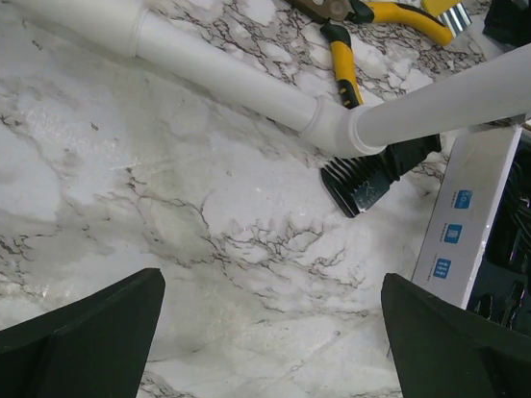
How far should I advance the hand so its fingertips are level with the yellow handle located at (434, 31)? Answer in a sentence. Answer: Along the gripper's pointing direction, the yellow handle located at (434, 31) lies ahead of the fingertips by 23.6 centimetres.
